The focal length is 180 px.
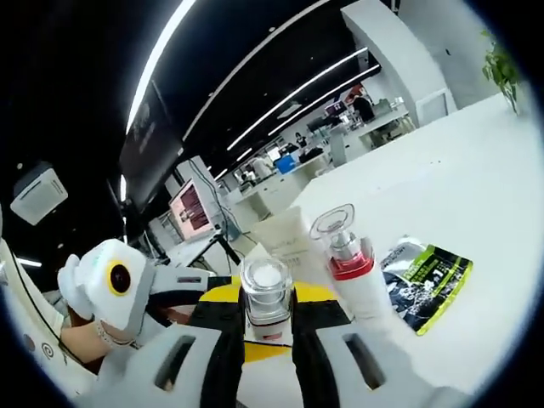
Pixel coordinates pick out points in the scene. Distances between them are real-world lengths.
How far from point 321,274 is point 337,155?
2.096 m

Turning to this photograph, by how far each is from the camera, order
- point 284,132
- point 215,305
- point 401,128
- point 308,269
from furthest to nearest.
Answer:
point 284,132 → point 401,128 → point 308,269 → point 215,305

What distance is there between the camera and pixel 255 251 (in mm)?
659

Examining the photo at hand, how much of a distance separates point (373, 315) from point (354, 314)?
0.026 meters

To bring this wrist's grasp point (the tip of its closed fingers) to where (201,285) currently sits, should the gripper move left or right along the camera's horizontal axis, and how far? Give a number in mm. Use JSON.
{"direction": "left", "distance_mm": 74}

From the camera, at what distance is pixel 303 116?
485.6cm

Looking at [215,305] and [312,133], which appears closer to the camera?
[215,305]

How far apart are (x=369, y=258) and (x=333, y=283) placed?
0.136 feet

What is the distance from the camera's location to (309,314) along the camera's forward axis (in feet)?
0.227

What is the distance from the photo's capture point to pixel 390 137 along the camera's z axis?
2.478 meters

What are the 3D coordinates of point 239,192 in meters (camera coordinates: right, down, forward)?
(-0.651, -0.257, 3.844)

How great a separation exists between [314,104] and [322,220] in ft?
17.942

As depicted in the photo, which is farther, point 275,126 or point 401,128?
point 275,126

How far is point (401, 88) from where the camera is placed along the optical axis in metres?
1.731

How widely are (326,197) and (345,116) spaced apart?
172.16 inches

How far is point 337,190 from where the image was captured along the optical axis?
28.05 inches

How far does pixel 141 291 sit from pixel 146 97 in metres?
0.727

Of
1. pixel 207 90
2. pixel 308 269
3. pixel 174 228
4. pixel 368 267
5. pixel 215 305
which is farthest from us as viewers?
pixel 174 228

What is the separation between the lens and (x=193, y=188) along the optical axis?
2.221ft

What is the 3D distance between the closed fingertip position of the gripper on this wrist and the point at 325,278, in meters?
0.047

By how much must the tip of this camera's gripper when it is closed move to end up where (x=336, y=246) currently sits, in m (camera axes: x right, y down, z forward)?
(0.041, -0.022, 0.004)

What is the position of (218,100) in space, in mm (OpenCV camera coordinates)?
(-992, -2037, 3015)

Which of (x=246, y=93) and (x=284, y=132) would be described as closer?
(x=246, y=93)

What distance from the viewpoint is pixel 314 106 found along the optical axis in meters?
4.615

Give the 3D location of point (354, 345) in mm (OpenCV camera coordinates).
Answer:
(31, 51, 44)

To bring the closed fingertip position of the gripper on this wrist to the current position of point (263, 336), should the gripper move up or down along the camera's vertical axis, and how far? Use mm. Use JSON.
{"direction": "down", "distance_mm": 36}

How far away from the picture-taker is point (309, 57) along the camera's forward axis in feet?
9.262
